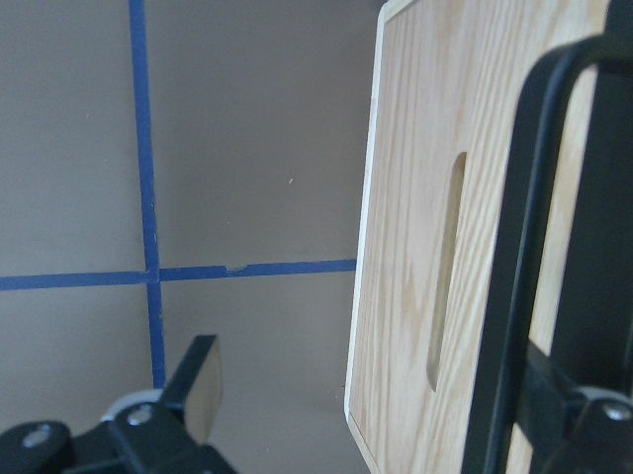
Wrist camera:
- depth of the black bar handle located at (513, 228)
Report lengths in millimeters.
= 123
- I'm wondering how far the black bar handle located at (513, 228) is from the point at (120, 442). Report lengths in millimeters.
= 105
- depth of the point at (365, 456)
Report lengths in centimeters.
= 34.5
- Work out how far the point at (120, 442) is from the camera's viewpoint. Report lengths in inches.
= 3.6
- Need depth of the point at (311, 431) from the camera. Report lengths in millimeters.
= 403
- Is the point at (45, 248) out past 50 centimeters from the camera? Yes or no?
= No.
